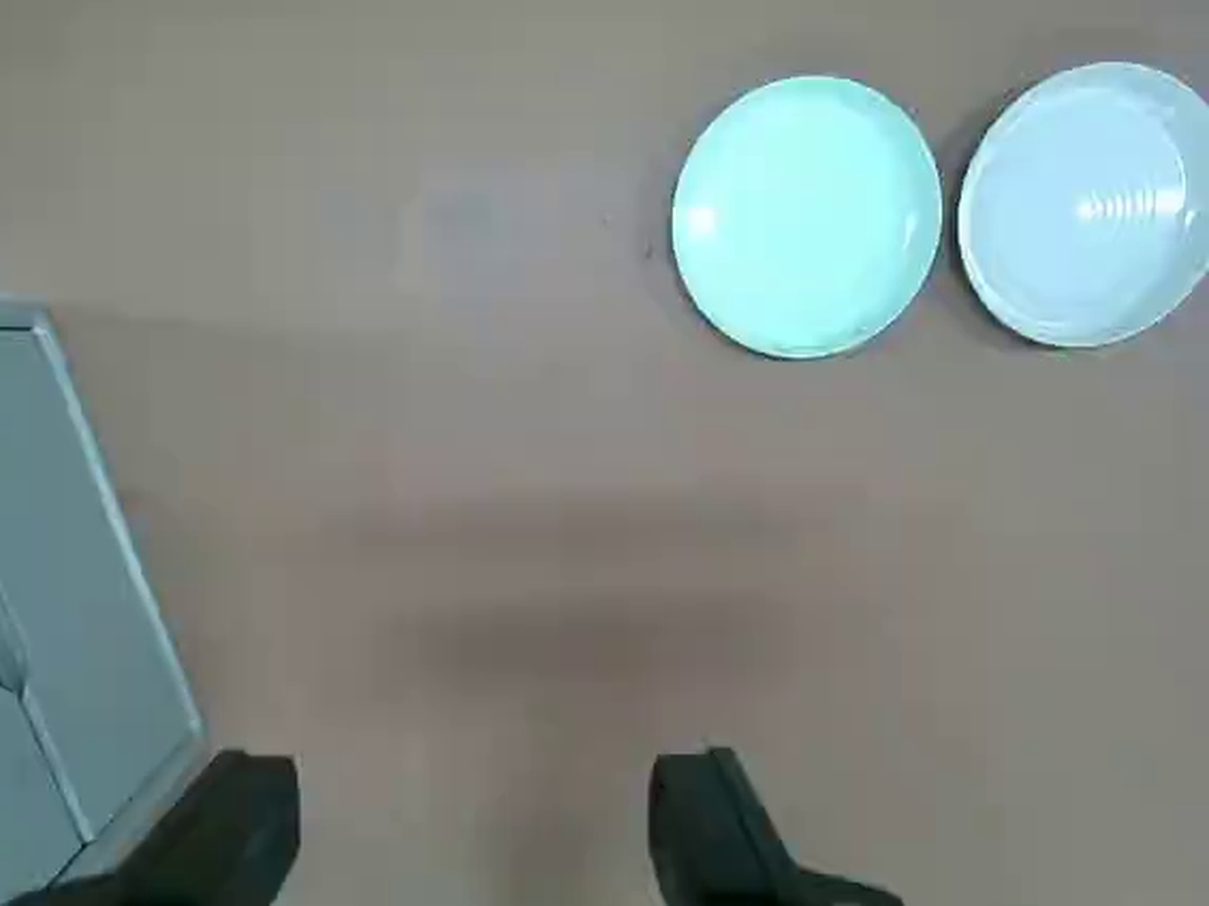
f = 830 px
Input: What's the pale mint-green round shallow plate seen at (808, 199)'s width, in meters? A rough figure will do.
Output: 0.18 meters
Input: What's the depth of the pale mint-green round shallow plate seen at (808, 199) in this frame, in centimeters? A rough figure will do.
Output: 57 centimeters
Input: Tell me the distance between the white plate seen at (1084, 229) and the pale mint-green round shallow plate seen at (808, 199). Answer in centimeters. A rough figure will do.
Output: 20 centimeters
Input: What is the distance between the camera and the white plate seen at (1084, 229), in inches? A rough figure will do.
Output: 23 inches
